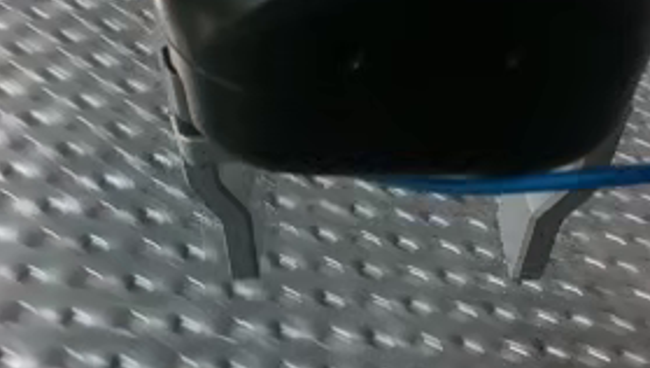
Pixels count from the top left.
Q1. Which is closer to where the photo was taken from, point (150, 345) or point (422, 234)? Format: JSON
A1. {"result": "point (150, 345)"}

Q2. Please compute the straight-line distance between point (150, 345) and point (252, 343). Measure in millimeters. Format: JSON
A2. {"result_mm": 27}

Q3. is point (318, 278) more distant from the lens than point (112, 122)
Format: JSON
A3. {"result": false}

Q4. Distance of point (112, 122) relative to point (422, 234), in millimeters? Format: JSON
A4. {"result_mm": 115}

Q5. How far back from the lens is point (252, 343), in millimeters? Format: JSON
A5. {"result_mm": 192}

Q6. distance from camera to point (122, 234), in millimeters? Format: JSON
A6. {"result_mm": 212}

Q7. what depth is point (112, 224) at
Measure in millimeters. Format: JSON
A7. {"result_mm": 214}

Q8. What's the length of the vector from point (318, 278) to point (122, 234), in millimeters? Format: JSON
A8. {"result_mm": 60}

